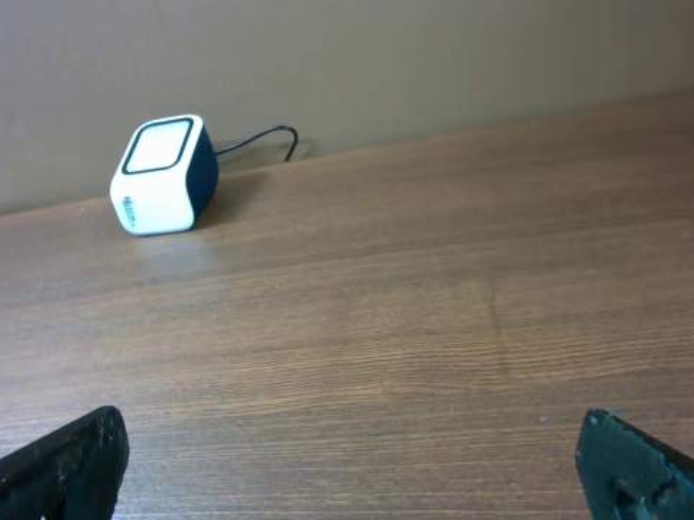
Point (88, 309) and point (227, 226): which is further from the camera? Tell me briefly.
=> Between point (88, 309) and point (227, 226), the one lying at greater depth is point (227, 226).
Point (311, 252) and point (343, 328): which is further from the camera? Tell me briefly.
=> Between point (311, 252) and point (343, 328), the one lying at greater depth is point (311, 252).
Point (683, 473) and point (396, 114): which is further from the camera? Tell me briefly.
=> Between point (683, 473) and point (396, 114), the one lying at greater depth is point (396, 114).
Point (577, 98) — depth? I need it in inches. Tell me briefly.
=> Point (577, 98) has a depth from the camera of 21.9 inches.
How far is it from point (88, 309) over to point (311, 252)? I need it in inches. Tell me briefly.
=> Point (311, 252) lies at a distance from point (88, 309) of about 8.1 inches.
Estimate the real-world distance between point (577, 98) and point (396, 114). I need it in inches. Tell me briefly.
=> As the crow flies, point (577, 98) to point (396, 114) is 8.6 inches.
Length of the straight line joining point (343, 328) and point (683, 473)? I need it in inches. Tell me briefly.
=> As the crow flies, point (343, 328) to point (683, 473) is 10.7 inches.
